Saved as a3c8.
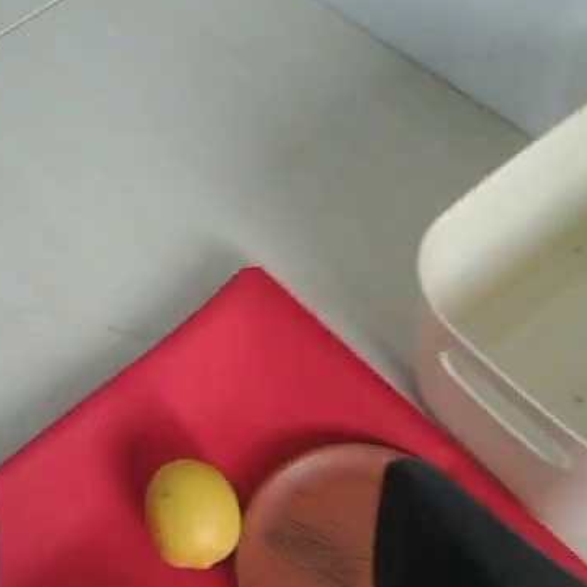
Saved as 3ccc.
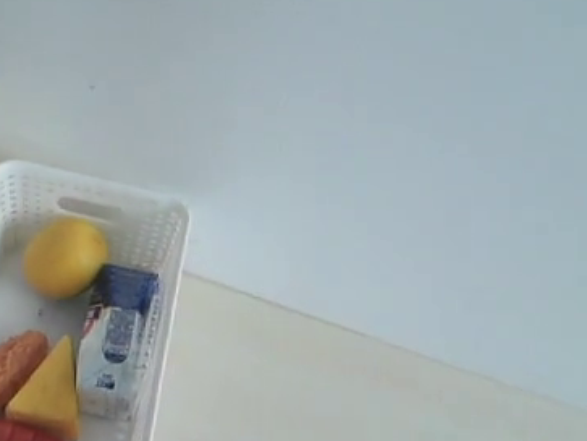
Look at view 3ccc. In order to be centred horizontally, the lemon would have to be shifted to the right.
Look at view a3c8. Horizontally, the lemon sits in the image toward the left.
